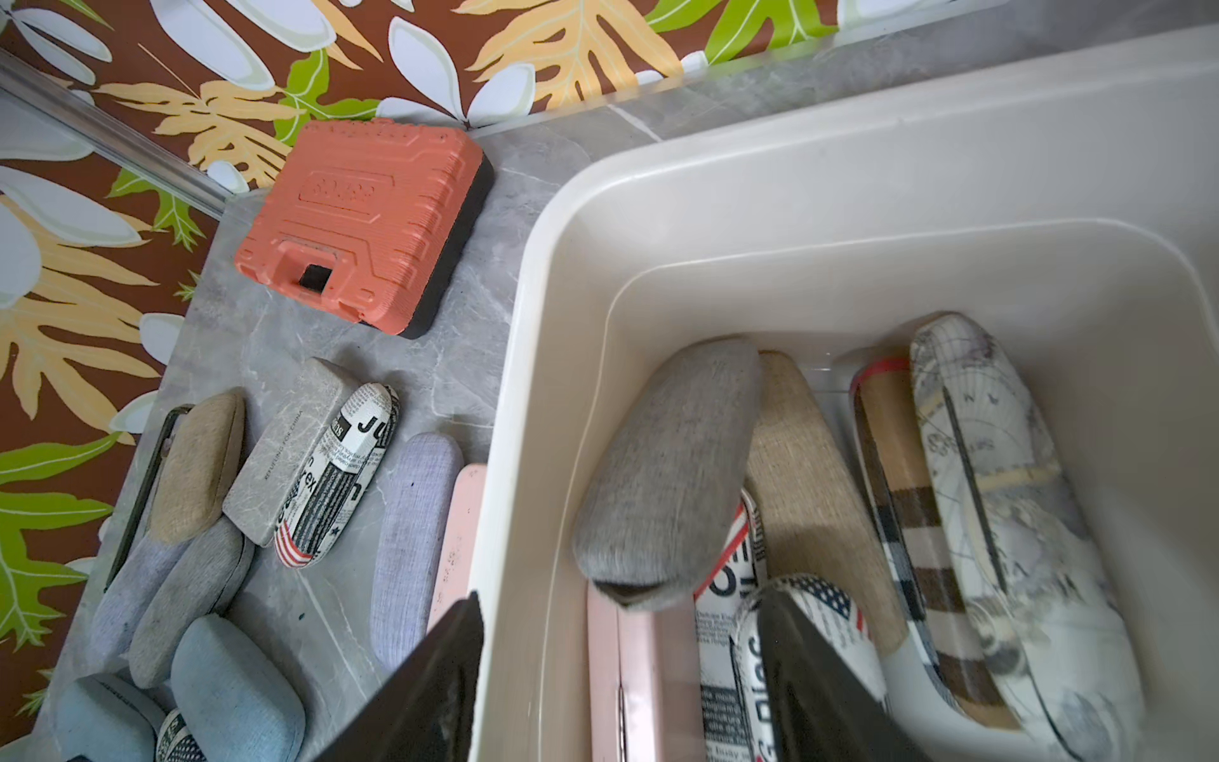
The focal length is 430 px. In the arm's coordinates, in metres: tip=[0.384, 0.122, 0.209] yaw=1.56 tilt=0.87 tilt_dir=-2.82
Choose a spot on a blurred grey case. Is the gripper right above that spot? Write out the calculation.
Blurred grey case: at (667, 474)
Where the gripper would land: (664, 600)
Offset right in the picture ≈ 0.002 m
Offset up in the picture ≈ 0.039 m
Picture right, in the arm's axes = (cos(yaw), sin(yaw)) = (cos(1.56), sin(1.56)) = (0.011, 1.000)
Picture up, in the arm's axes = (-sin(yaw), cos(yaw)) = (-1.000, 0.011)
Move = offset right × picture right + offset up × picture up = 0.002 × (0.011, 1.000) + 0.039 × (-1.000, 0.011) = (-0.039, 0.002) m
Target = tip + move = (0.384, 0.122) + (-0.039, 0.002) = (0.345, 0.124) m
Length of the move = √((-0.039)² + 0.002²) = 0.039 m
Lined up (within 0.02 m)? 0.039 ≥ 0.02, so no
